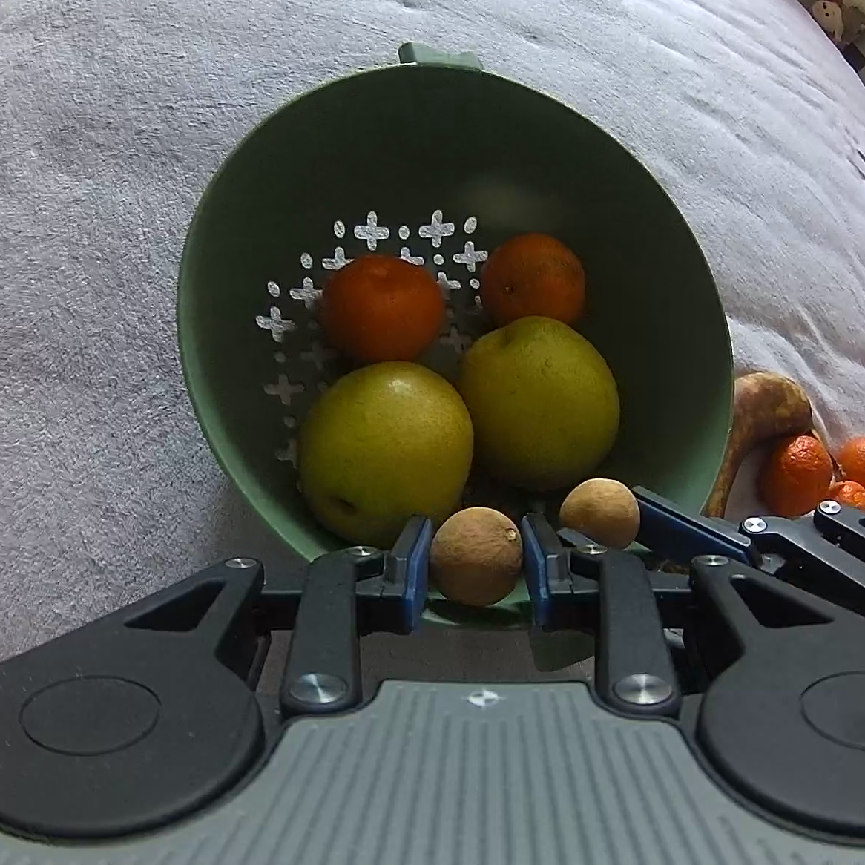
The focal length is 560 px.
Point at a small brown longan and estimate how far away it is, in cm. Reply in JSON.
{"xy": [476, 556], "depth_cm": 13.0}
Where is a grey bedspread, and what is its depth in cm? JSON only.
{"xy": [70, 198], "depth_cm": 18.8}
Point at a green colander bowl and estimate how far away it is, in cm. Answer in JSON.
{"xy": [658, 257], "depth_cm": 21.9}
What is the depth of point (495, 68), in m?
0.329
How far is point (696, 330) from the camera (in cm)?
21.1
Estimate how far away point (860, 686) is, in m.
0.051
